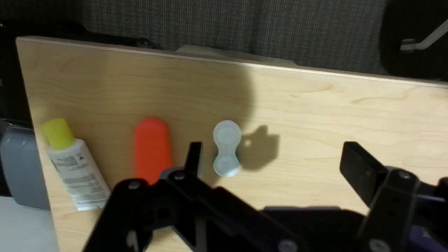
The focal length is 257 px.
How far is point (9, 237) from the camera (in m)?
1.149
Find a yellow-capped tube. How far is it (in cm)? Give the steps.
Location: (78, 172)
Edges: (58, 173), (91, 155)
Size in the image = √((91 - 58)² + (173 - 155)²) = 38 px
Physical size ≈ 4.0 cm
Distance = focal length · physical size / size in the image = 257 · 4.0 / 38 = 27.1 cm
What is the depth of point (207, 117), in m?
0.282
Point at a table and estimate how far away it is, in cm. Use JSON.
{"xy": [332, 115], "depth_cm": 28.0}
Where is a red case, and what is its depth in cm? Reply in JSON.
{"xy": [153, 147], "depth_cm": 27.6}
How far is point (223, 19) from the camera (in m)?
0.950
